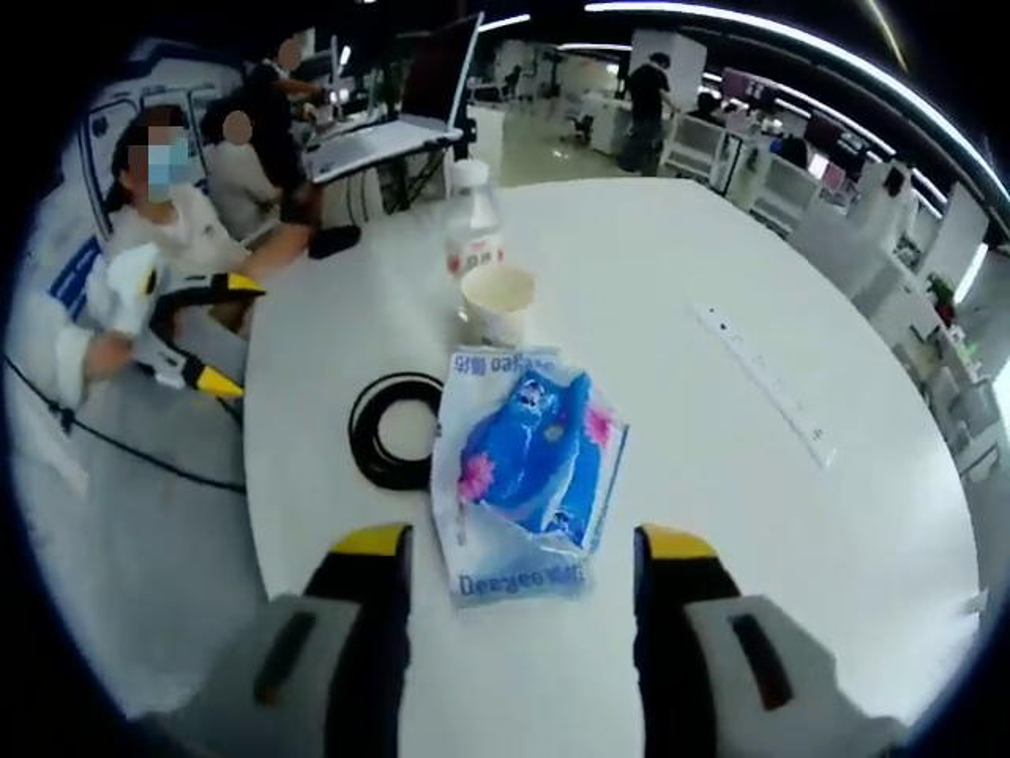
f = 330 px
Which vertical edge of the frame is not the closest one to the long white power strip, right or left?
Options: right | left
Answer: left
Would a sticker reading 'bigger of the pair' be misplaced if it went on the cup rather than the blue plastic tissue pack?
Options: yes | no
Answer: yes
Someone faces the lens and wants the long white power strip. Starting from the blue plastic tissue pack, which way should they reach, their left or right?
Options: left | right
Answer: left
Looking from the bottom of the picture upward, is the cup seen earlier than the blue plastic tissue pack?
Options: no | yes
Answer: no
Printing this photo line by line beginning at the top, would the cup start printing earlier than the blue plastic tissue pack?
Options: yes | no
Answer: yes
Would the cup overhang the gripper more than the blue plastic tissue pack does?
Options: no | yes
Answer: no
